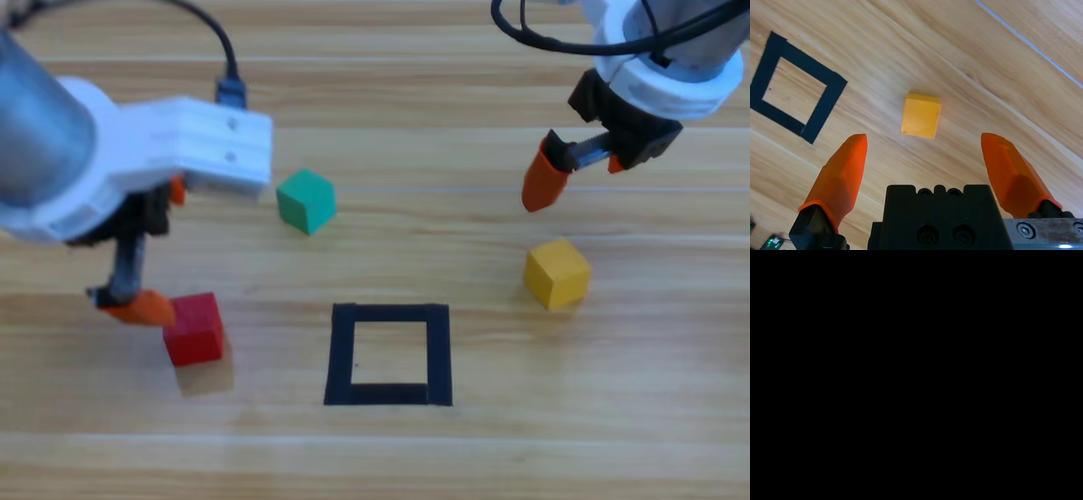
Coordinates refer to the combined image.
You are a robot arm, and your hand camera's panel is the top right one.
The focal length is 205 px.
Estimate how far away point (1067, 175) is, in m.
0.277
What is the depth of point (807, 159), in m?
0.283
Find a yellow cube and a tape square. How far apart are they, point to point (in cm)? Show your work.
Yellow cube: pixel (921, 115), depth ≈ 21.7 cm
Tape square: pixel (809, 59), depth ≈ 24.2 cm
Offset across the image ≈ 15.1 cm
Depth offset = 24.2 - 21.7 = 2.5 cm
Straight-line distance = √(offset across the image² + depth offset²) = √(15.1² + 2.5²) = 15.3 cm
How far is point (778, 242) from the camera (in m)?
0.318
